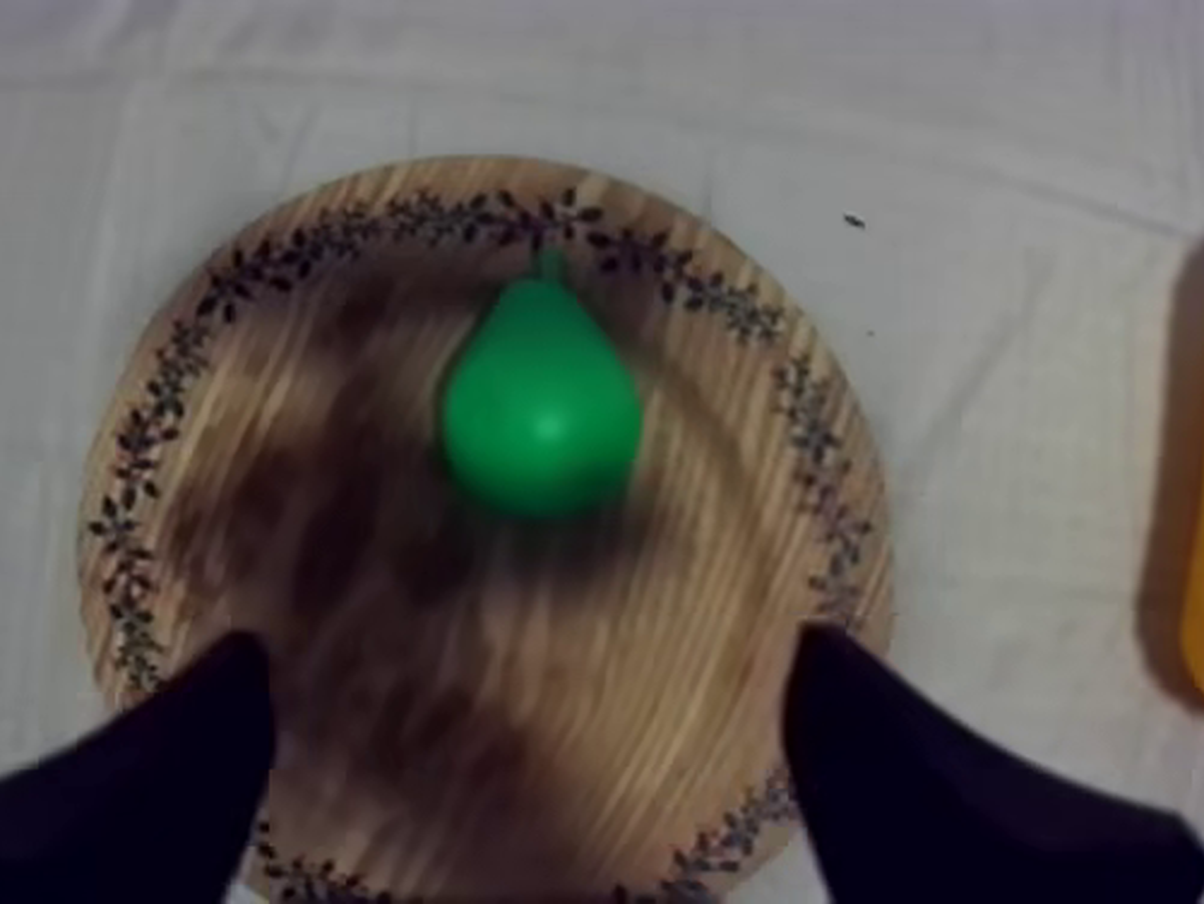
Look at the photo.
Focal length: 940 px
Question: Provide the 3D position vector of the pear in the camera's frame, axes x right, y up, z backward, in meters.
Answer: -0.008, 0.012, -0.274

